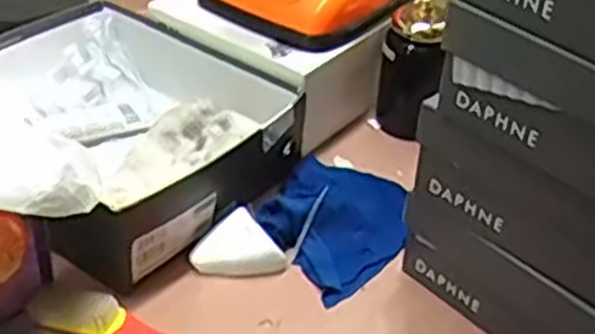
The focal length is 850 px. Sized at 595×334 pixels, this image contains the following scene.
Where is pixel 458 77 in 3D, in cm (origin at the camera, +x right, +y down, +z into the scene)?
(11.8, -6.6, 62.3)

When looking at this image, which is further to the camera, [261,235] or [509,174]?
[261,235]

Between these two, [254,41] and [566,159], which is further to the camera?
[254,41]

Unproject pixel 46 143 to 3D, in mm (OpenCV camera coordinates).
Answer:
(-192, -18, 660)

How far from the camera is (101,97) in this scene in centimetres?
96.3

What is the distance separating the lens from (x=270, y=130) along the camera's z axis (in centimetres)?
81.2

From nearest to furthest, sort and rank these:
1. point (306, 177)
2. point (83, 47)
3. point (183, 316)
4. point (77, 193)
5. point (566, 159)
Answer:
point (566, 159), point (77, 193), point (183, 316), point (306, 177), point (83, 47)

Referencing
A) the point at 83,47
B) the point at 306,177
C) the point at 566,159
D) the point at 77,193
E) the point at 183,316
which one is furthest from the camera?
the point at 83,47

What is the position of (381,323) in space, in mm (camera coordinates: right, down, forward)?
(74, 137, 746)

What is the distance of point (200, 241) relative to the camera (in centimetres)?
79.3

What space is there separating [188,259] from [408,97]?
12.16 inches

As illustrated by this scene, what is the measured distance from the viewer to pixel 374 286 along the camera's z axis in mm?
778

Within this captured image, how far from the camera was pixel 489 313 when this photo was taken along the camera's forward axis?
72.4 cm

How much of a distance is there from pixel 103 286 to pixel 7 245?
0.10m

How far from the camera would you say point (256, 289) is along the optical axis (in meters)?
0.77

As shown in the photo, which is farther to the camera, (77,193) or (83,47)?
(83,47)

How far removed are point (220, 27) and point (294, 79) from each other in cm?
10.8

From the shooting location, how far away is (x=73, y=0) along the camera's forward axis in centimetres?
102.3

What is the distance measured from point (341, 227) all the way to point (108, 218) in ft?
0.73

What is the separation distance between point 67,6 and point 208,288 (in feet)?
1.43

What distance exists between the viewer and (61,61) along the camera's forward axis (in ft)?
3.02

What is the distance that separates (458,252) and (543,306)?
8.5 cm

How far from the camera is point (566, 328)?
2.152 feet
